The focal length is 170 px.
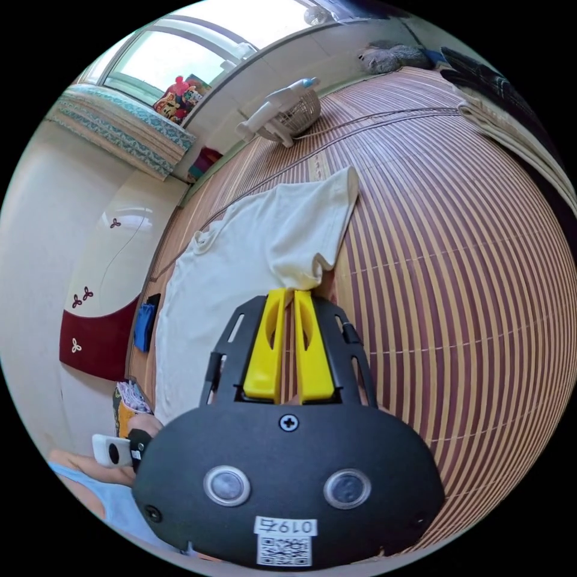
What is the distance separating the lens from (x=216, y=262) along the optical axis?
0.393 metres

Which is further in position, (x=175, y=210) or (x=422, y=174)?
(x=175, y=210)

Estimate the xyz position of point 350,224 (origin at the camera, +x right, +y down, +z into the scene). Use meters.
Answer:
(0.077, -0.089, 0.201)

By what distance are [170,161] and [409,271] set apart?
2.034 meters

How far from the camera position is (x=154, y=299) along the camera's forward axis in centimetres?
82.1

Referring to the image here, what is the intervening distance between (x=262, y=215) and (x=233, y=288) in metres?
0.164

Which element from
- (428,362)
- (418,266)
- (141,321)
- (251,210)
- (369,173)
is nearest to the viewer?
(428,362)

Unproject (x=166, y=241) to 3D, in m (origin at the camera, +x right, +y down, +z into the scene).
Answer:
(-1.126, -0.463, 1.238)

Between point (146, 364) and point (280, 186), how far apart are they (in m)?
1.012

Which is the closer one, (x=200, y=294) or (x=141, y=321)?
(x=200, y=294)

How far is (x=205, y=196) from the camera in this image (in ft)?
2.831

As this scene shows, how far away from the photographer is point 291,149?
1.423ft

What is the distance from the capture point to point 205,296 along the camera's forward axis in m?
0.369

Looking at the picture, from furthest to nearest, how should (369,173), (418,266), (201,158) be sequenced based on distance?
(201,158) > (369,173) > (418,266)

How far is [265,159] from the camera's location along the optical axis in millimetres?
526

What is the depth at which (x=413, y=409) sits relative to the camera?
0.101 m

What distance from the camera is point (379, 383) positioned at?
0.129 meters

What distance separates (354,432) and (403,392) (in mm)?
116

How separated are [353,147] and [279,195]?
18.4cm

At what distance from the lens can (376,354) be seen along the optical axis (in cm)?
14.0

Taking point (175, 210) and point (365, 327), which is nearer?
point (365, 327)

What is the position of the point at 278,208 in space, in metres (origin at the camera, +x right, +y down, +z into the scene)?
(-0.024, -0.164, 0.303)

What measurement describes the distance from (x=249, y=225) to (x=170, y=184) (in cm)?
189.1
